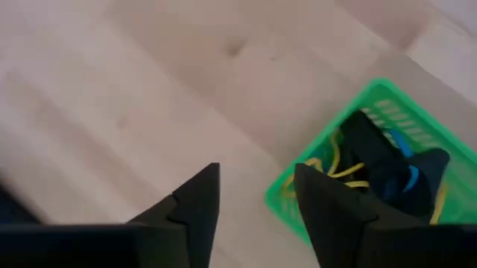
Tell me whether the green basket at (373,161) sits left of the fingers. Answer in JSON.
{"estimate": false}

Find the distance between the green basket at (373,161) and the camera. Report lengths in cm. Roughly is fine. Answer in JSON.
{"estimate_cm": 17}

